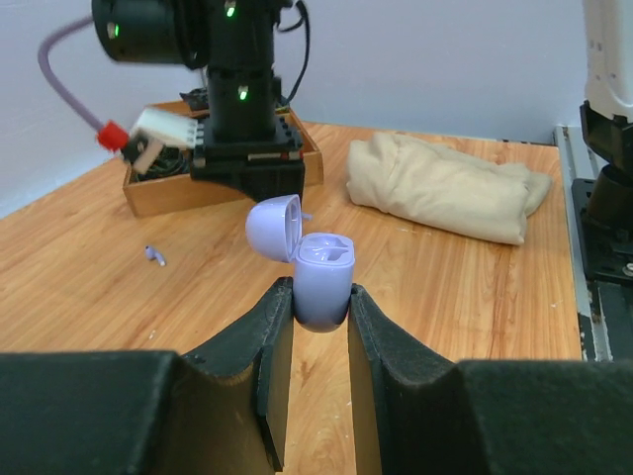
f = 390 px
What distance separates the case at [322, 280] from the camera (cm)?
12.2
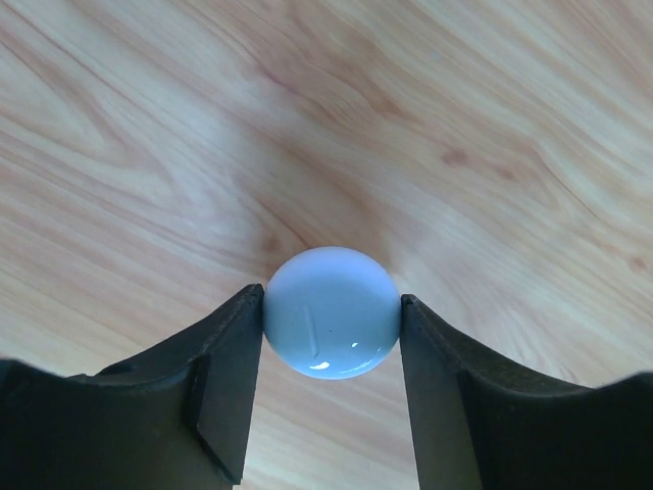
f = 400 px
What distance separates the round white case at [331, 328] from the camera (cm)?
12.8
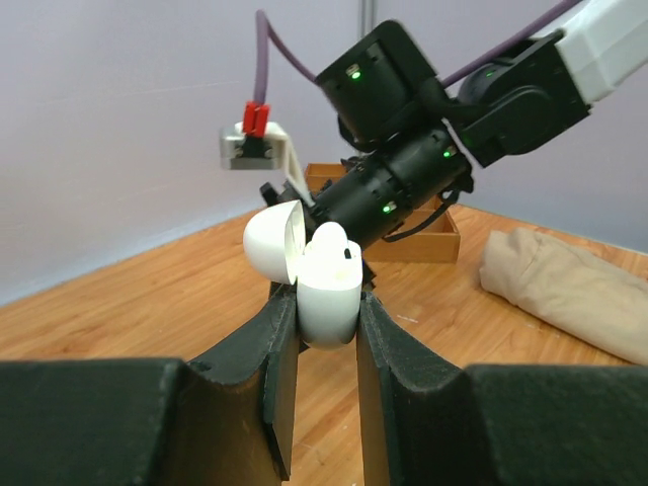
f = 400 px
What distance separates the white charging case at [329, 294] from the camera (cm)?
11.3
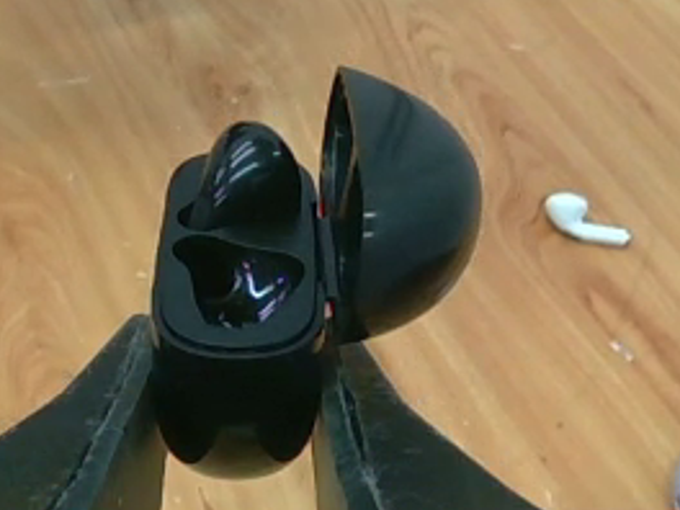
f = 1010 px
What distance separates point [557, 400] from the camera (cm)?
33.3
